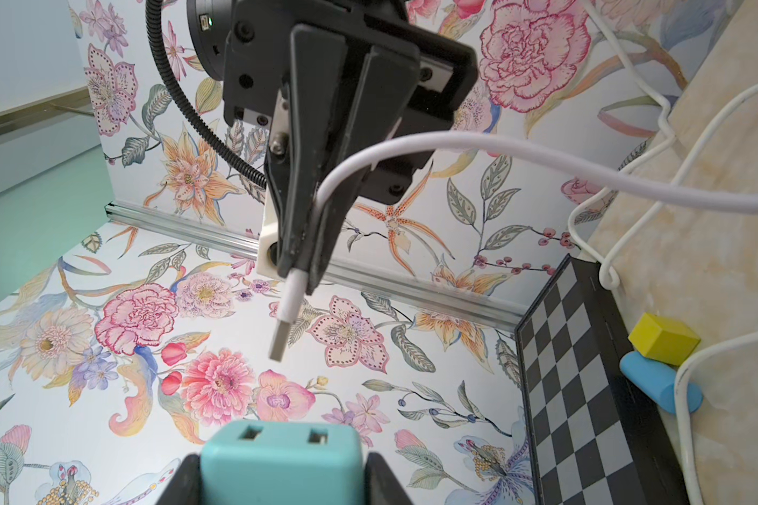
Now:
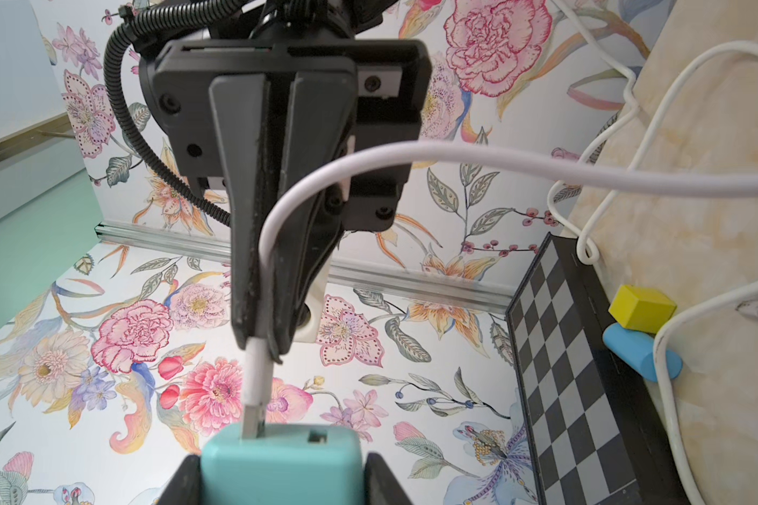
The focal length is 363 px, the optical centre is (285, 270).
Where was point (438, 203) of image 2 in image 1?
[456, 214]
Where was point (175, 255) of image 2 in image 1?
[184, 242]
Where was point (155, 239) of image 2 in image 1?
[165, 224]
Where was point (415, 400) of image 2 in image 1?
[417, 409]
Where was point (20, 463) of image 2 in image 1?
[18, 436]
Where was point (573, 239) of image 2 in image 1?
[593, 263]
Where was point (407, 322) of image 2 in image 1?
[413, 330]
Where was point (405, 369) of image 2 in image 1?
[409, 377]
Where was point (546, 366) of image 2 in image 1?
[556, 388]
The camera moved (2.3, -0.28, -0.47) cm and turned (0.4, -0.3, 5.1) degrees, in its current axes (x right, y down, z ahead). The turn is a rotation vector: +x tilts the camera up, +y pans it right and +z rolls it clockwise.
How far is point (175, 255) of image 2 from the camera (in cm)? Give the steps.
Match in image 1: (184, 242)
Lens distortion: small
Corrected for the turn = (184, 242) rotated by (-0.4, 0.3, -5.1) degrees = (184, 254)
Shift in x = 184 − 175 = 9 px, too small to triangulate
Depth ≈ 87.6 cm
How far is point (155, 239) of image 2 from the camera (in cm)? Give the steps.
Match in image 1: (165, 224)
Lens distortion: small
Corrected for the turn = (165, 224) rotated by (-0.4, 0.3, -5.1) degrees = (164, 237)
Shift in x = 164 − 155 = 9 px, too small to triangulate
Depth ≈ 88.9 cm
